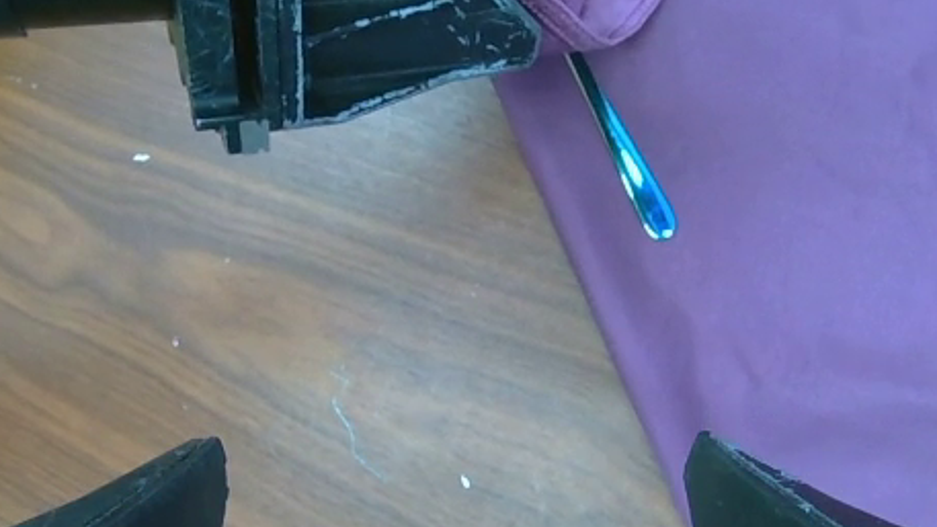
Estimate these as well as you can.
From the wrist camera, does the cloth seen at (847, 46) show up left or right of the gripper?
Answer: right
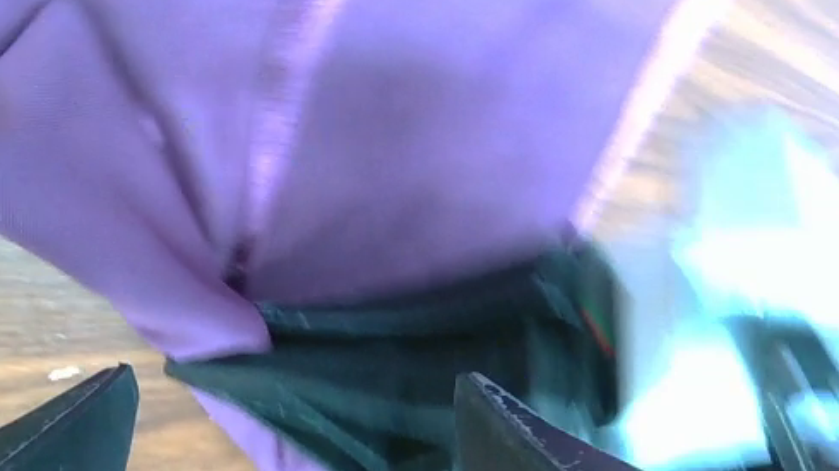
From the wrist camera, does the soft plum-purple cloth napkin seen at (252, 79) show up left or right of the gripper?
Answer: left
